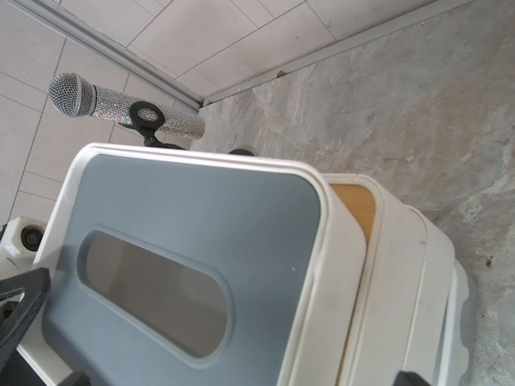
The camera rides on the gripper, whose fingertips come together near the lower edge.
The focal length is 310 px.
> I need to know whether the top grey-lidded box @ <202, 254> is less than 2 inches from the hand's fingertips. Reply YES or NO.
NO.
